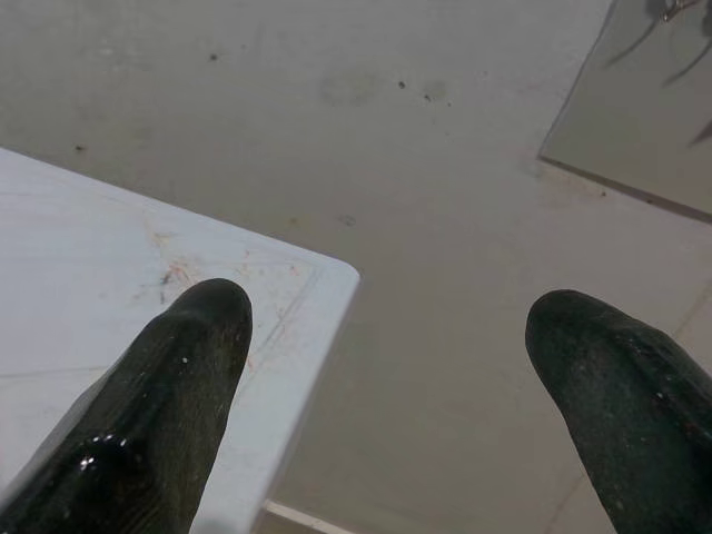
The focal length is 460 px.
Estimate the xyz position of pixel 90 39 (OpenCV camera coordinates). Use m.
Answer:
(-0.370, -0.304, 0.603)

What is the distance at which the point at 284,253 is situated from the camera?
1.324 feet

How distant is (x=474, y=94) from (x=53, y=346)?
491 mm

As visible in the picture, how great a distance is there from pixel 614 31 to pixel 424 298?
15.25 inches

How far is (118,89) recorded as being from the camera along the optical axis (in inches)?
24.45

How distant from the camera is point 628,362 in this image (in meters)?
0.071

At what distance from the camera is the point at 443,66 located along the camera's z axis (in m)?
0.535

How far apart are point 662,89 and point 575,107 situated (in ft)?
0.291

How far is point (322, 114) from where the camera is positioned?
57.9cm

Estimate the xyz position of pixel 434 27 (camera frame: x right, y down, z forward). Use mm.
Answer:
(81, -275, 521)

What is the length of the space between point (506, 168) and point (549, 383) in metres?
0.509

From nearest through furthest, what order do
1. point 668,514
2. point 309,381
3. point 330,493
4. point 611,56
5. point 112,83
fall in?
point 668,514 → point 309,381 → point 611,56 → point 112,83 → point 330,493

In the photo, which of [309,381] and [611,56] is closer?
[309,381]

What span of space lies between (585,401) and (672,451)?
0.021m

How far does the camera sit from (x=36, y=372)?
0.223 metres

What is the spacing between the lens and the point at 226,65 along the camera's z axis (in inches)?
22.76

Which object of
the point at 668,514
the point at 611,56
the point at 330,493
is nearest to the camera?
the point at 668,514

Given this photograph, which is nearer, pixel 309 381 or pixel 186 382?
pixel 186 382

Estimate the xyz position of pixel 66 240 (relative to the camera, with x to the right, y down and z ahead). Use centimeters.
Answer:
(-22.3, -1.8, 33.3)

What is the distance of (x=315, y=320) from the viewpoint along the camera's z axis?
0.325 meters

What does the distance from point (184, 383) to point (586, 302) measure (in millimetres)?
76

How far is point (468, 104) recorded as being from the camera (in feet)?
1.788

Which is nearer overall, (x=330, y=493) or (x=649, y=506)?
(x=649, y=506)
